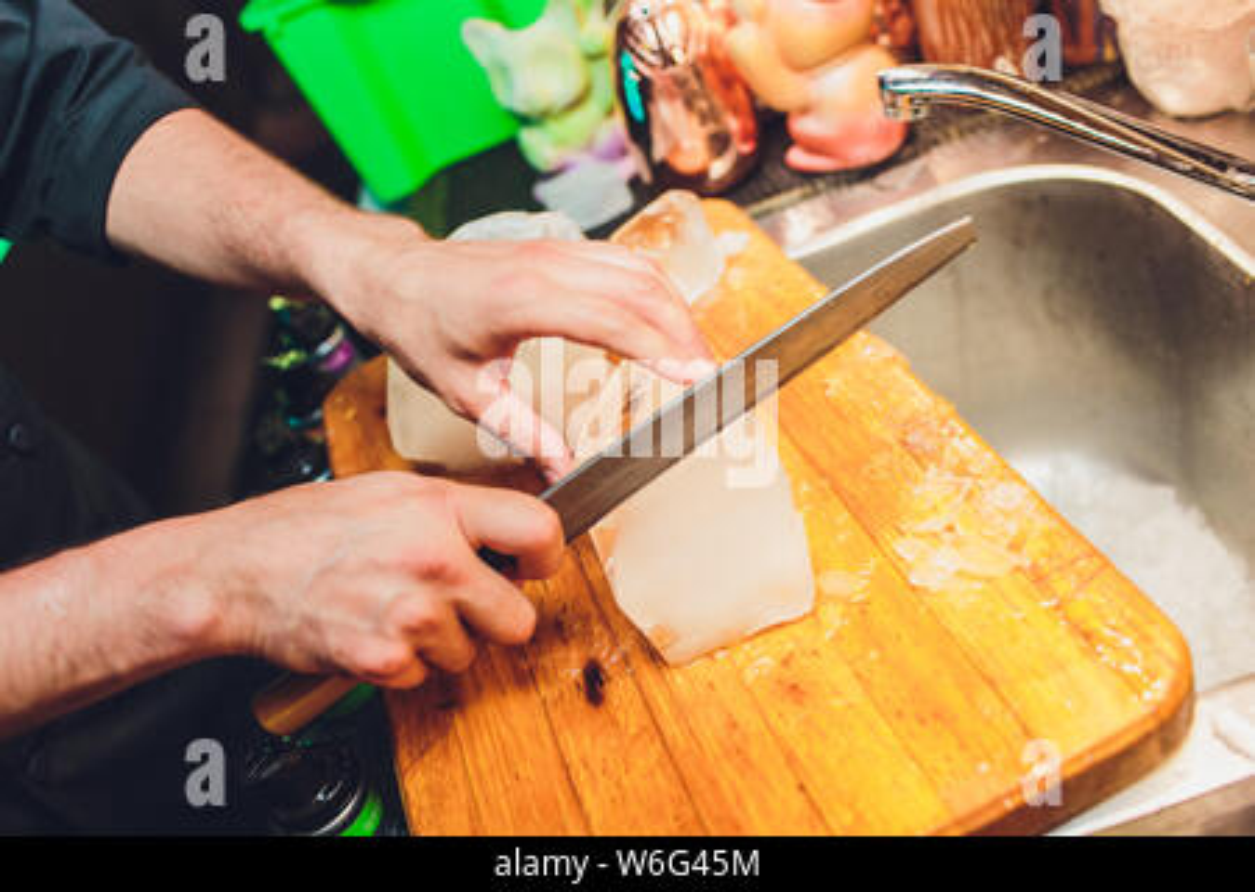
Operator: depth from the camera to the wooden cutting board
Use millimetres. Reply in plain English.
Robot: The camera is separated from the wooden cutting board by 492 millimeters.
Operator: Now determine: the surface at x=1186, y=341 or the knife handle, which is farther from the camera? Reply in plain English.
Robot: When the surface at x=1186, y=341 and the knife handle are compared by camera distance, the farther is the surface at x=1186, y=341.
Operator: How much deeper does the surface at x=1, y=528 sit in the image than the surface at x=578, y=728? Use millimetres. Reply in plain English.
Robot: Seen from the camera, the surface at x=1, y=528 lies further off than the surface at x=578, y=728 by about 87 millimeters.
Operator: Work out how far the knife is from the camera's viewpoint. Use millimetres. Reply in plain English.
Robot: The distance between the lens and the knife is 474 millimeters.
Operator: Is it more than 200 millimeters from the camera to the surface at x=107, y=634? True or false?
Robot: True
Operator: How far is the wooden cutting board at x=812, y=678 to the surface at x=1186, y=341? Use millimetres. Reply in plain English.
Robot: The actual distance between the wooden cutting board at x=812, y=678 and the surface at x=1186, y=341 is close to 327 millimeters.
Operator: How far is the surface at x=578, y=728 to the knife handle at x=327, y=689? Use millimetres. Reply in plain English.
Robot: As the crow flies, the surface at x=578, y=728 to the knife handle at x=327, y=689 is 113 millimeters.
